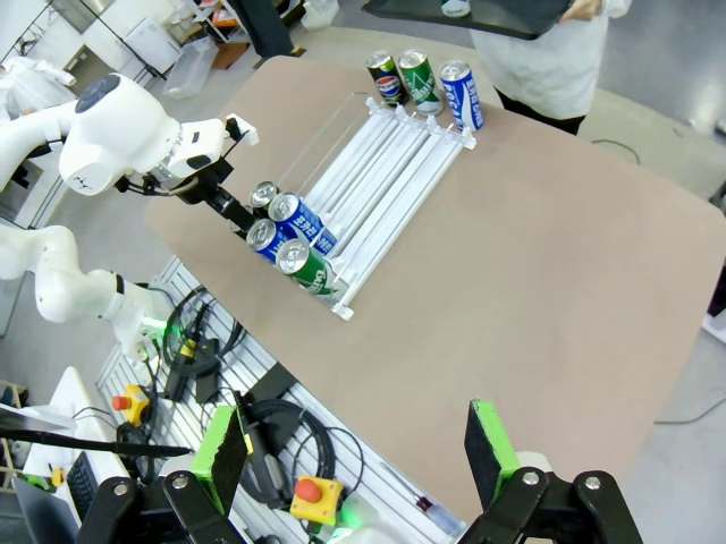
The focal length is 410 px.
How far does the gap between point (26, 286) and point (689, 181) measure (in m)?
5.359

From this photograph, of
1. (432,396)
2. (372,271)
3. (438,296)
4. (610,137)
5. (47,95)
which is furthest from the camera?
(47,95)

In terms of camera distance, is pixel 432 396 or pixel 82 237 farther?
pixel 82 237

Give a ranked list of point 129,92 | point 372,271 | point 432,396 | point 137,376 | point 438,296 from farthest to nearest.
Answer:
point 137,376, point 372,271, point 438,296, point 432,396, point 129,92

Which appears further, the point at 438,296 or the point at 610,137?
the point at 610,137

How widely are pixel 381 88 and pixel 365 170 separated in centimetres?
16.9

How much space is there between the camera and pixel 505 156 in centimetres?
64.5

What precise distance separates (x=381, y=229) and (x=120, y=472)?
831mm

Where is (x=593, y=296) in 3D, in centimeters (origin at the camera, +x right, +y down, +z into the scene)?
(32.0, 2.1, 51.5)

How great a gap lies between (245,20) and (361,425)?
100.94 inches

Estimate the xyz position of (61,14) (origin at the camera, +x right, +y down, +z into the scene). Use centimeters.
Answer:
(-285.4, -252.5, 249.0)

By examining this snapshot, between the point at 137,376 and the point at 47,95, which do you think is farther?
the point at 47,95

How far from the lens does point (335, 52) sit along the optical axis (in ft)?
7.998

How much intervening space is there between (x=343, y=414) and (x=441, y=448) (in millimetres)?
157

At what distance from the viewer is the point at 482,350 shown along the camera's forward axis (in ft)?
1.813

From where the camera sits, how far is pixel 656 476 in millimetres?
1028

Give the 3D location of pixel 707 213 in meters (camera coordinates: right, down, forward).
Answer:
(0.534, -0.106, 0.476)

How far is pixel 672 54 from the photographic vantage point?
150.2cm

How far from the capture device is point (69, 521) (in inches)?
29.18

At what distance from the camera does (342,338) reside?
0.642m

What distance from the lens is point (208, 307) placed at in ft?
3.220

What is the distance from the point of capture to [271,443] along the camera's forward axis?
0.771 m

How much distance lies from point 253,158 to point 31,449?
4.121ft
